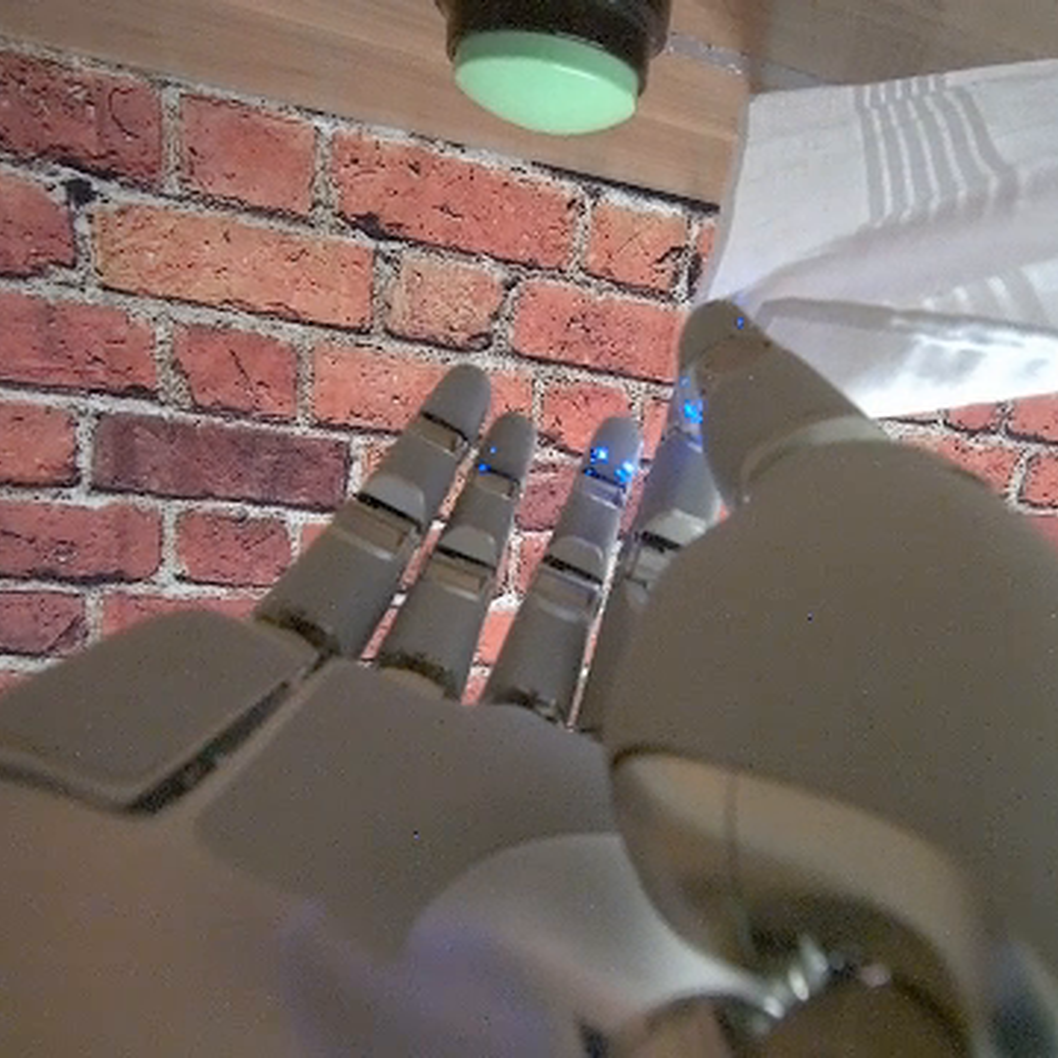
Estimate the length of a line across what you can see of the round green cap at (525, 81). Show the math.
Real size ≈ 6.6 cm
Edges: (460, 75), (639, 92)
Size in the image = √((639 - 460)² + (92 - 75)²) = 180 px
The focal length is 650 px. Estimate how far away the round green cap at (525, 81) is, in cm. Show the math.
Distance = focal length × real size / size in the image = 650 × 6.6 / 180 = 23.8 cm
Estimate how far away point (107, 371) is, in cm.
47.5
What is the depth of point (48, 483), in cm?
48.5
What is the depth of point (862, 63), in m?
0.260
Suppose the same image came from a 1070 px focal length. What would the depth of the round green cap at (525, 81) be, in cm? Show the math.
Distance = focal length × real size / size in the image = 1070 × 6.6 / 180 = 39.2 cm
